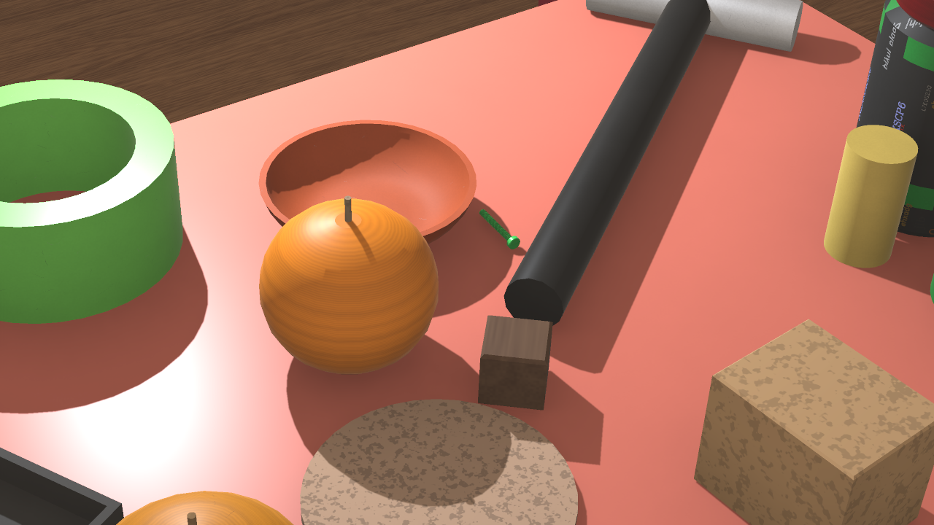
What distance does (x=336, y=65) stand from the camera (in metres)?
2.364

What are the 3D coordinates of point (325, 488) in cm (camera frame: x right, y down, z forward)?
(-5.0, 7.9, 54.0)

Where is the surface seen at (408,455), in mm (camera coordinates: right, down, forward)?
(-21, 70, 554)

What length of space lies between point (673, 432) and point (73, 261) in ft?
0.786

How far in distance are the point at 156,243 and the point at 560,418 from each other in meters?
0.180

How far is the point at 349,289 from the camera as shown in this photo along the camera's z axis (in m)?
0.552

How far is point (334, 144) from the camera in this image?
2.262 feet

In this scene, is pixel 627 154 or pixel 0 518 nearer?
pixel 0 518

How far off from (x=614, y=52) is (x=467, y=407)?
284 mm

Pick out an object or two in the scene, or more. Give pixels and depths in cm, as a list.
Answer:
- bowl (371, 173): 69.1 cm
- hammer (631, 135): 69.0 cm

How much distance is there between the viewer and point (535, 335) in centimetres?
57.6

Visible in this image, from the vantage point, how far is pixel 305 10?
8.189 ft

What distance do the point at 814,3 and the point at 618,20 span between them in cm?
185.2

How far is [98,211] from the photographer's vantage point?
1.935 feet

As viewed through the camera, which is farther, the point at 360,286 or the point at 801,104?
the point at 801,104

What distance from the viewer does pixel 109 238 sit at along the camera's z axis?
0.599 meters

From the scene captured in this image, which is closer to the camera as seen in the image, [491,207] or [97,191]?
[97,191]

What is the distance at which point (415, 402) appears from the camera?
22.67 inches
